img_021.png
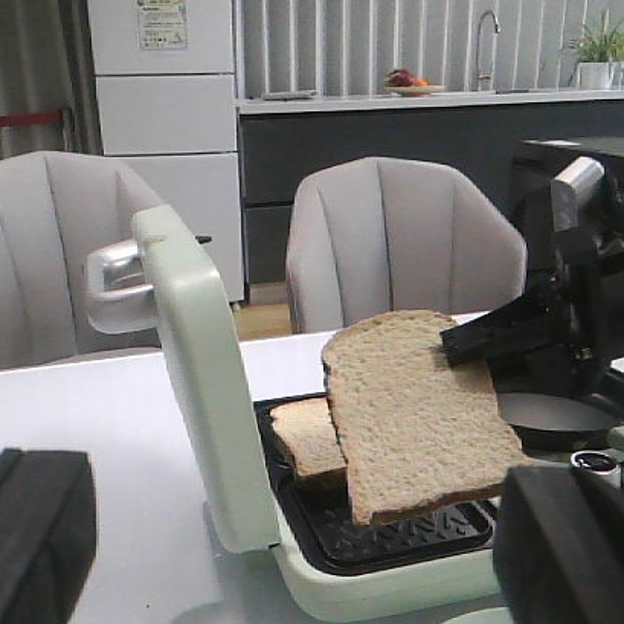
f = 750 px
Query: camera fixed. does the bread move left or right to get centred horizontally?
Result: left
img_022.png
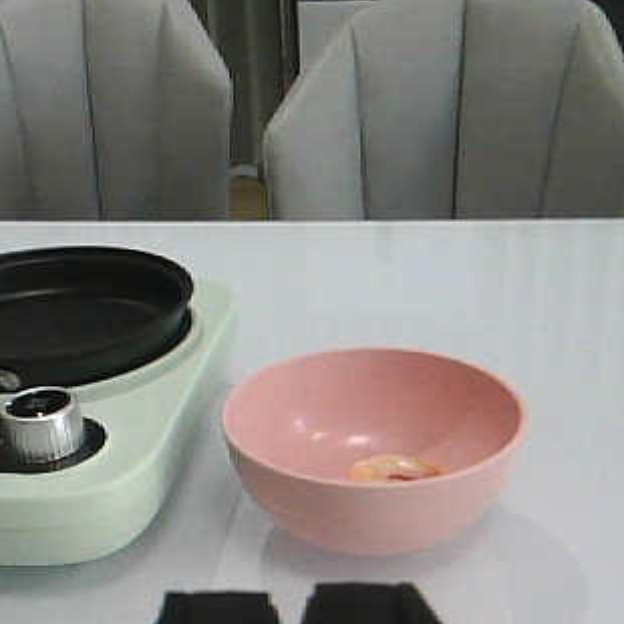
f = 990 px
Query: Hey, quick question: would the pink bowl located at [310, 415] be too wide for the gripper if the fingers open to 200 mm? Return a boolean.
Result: false
